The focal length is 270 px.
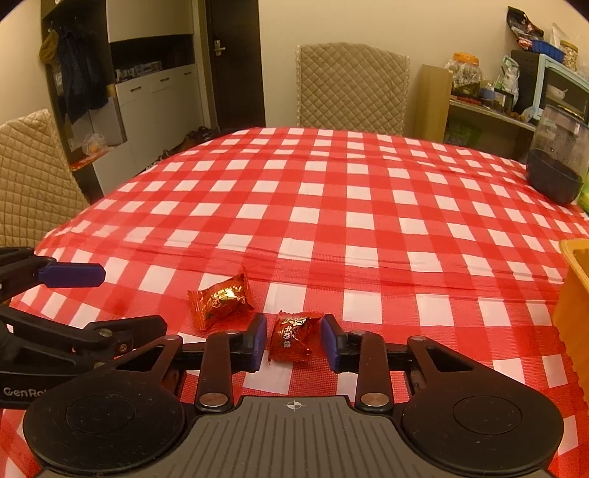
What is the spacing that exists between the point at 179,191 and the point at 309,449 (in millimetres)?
333

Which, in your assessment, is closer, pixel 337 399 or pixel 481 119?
pixel 337 399

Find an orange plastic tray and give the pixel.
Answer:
[574,294]

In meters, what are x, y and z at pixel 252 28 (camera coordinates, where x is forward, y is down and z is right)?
(2.043, -2.258, -0.411)

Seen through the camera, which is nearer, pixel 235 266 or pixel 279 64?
pixel 235 266

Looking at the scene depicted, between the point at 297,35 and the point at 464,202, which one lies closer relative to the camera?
the point at 464,202

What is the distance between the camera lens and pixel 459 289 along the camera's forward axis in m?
0.189

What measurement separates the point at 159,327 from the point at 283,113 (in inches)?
50.46

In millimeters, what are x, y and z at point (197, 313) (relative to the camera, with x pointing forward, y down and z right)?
(177, 40, -66)

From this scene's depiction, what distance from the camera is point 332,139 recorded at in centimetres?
44.3

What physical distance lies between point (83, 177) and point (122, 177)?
345mm

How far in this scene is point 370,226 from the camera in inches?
9.95

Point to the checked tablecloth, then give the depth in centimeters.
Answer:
(331, 206), 28.0 centimeters

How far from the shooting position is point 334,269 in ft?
0.696

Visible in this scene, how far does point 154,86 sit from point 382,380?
2.563 meters

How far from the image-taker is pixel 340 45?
0.784 meters

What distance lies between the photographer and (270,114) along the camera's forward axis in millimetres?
1218

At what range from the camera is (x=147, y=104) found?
179.3 cm

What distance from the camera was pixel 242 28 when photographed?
2.063m
